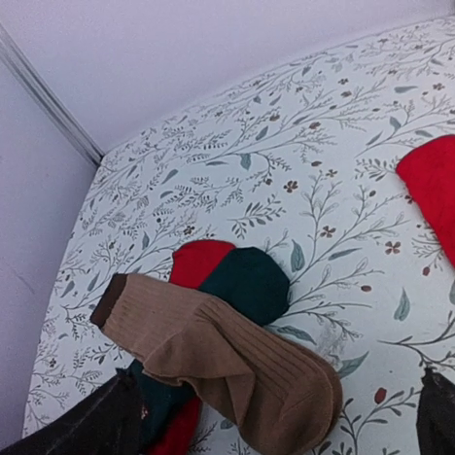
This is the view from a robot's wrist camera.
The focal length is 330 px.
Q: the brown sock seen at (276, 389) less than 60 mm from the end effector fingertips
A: nope
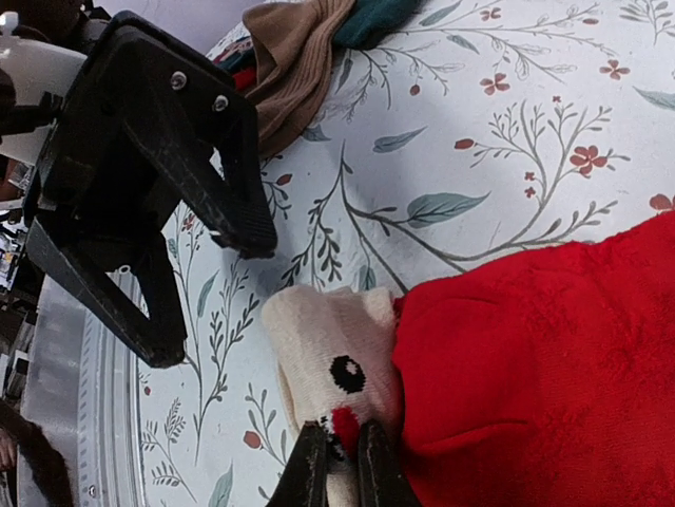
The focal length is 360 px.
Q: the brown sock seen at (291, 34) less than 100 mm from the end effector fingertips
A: nope
